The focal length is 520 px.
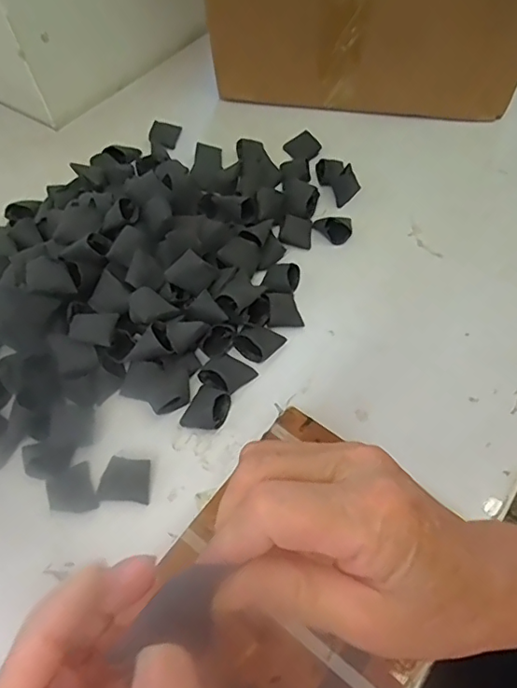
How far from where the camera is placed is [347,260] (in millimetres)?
557

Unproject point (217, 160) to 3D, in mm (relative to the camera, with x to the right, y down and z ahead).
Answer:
(-51, -229, 651)

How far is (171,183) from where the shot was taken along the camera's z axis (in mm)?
541

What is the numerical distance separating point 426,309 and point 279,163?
279 mm

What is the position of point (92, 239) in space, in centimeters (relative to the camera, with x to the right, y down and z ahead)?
(-15.7, -9.9, 49.4)

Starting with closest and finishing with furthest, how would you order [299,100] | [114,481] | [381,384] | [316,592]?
[316,592]
[114,481]
[381,384]
[299,100]

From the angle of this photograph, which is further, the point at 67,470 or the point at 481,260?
the point at 481,260

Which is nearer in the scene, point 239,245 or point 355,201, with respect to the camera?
point 239,245

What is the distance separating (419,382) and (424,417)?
0.033 metres

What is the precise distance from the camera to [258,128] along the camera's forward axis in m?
0.687

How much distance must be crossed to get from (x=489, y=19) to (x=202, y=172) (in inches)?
15.56

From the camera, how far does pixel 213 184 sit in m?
0.632

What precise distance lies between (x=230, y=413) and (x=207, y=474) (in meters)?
0.057

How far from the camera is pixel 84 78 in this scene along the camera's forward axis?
2.424ft

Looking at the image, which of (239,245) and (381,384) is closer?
(381,384)

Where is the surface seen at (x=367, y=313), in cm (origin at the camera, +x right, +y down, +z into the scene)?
(10.8, -3.0, 52.1)

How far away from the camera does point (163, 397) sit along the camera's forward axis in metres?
0.453

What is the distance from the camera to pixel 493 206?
59.2cm

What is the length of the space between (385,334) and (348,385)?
0.071 m

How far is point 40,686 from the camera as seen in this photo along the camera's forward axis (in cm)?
14.6

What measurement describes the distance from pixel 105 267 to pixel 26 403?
0.145 meters

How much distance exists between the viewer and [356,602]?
170mm

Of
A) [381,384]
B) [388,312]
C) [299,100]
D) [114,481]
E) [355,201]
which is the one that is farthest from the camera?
[299,100]
